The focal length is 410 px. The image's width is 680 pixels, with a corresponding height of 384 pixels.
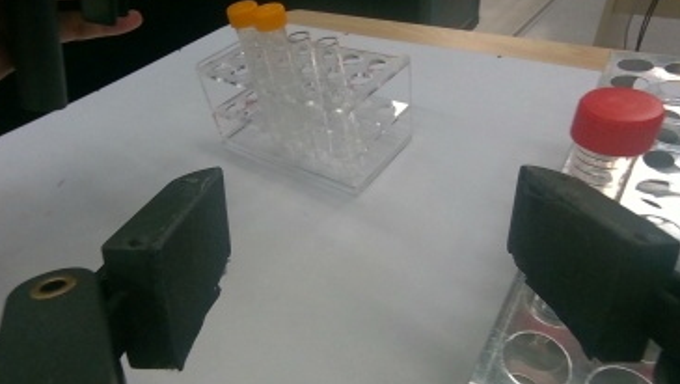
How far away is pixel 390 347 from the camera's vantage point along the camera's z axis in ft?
0.681

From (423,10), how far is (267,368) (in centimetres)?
157.4

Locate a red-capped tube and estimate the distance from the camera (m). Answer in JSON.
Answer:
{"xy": [612, 135], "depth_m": 0.108}

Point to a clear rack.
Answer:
(306, 112)

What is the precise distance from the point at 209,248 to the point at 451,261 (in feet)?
0.611

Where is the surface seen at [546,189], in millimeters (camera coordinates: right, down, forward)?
(44, -1, 86)

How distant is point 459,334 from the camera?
0.682ft

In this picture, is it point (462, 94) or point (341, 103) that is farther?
point (462, 94)

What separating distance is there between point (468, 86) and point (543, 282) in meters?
0.337

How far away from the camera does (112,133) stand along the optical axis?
0.415m

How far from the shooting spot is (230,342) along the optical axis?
8.73 inches

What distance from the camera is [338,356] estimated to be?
0.207 m

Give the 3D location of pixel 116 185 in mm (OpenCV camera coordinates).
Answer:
(-191, -6, 345)

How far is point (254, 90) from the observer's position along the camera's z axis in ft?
0.993

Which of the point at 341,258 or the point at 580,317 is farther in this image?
the point at 341,258

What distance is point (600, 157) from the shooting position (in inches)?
4.46

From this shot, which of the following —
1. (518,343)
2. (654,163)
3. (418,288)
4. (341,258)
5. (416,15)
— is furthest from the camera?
(416,15)

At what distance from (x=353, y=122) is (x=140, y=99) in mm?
317

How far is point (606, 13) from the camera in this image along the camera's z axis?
4.398 feet
